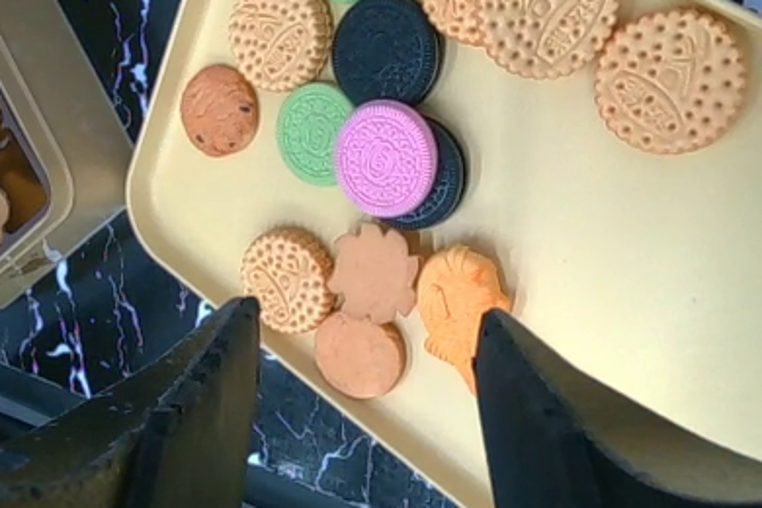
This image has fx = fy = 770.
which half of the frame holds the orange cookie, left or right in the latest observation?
right
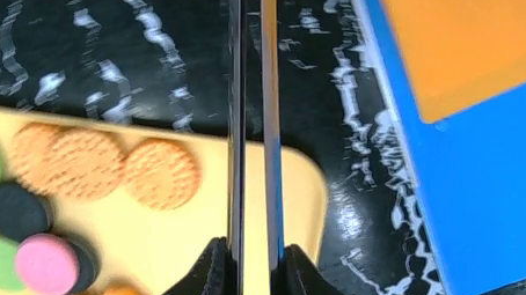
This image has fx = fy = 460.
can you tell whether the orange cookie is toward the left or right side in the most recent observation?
left
